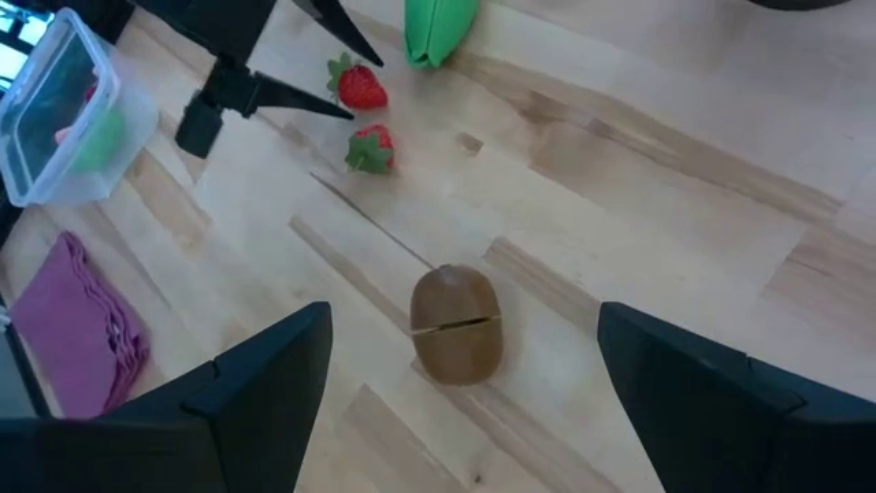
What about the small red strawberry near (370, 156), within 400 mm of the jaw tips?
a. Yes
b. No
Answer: a
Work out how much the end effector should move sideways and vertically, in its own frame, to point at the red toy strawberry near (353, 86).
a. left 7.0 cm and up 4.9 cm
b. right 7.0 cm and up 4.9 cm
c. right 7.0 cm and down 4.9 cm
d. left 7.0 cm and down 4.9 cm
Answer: a
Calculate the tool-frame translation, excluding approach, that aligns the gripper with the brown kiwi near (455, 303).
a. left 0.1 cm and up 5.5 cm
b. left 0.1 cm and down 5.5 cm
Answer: b
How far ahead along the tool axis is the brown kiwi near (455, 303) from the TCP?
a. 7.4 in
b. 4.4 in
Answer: b
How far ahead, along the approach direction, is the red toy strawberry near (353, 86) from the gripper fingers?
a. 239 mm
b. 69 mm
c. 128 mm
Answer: a
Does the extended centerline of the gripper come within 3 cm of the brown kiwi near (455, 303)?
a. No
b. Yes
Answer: a
